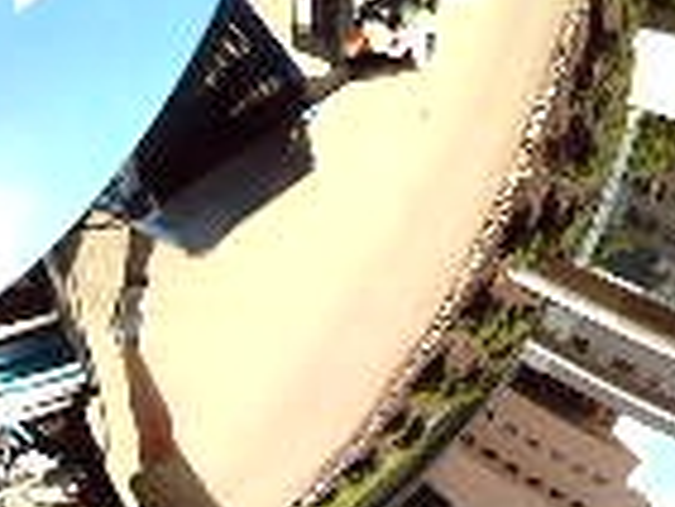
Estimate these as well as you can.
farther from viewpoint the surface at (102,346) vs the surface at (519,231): the surface at (519,231)
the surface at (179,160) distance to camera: 2ft
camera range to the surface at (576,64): 13ft
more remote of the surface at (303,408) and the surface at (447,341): the surface at (447,341)
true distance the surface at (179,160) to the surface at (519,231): 16ft
